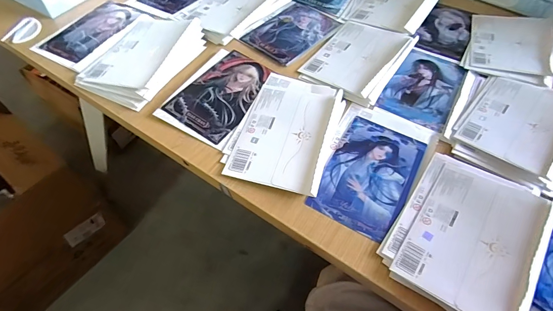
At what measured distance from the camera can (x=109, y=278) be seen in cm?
102.9

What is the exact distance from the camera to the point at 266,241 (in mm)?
1078

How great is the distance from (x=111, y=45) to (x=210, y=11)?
19.1cm

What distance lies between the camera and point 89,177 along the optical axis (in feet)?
3.86

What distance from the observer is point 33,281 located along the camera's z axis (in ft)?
2.91

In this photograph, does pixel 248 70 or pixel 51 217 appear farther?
pixel 51 217

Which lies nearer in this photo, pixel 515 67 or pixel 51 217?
pixel 515 67

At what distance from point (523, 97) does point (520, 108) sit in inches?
1.09

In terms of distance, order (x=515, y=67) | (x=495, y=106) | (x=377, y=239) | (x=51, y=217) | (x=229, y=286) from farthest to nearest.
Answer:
(x=229, y=286), (x=51, y=217), (x=515, y=67), (x=495, y=106), (x=377, y=239)

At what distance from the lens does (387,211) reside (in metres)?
0.40

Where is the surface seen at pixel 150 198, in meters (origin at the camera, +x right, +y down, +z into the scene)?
(-0.483, 0.165, 1.240)

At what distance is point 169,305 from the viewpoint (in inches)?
39.69

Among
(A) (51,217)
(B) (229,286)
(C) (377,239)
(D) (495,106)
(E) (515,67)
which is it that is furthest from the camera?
(B) (229,286)

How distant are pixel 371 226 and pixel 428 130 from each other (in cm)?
18.6

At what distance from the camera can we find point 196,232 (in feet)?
3.62

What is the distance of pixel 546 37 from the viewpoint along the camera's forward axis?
590 millimetres

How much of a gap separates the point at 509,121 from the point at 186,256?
3.149 ft

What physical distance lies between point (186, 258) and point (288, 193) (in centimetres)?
78.8

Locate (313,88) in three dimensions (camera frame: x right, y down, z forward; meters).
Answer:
(0.059, -0.106, 0.514)

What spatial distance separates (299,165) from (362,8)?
1.369 ft

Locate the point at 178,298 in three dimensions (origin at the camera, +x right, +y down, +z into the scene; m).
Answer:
(-0.310, 0.450, 1.020)

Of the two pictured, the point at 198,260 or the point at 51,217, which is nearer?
the point at 51,217

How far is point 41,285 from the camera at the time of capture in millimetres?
923
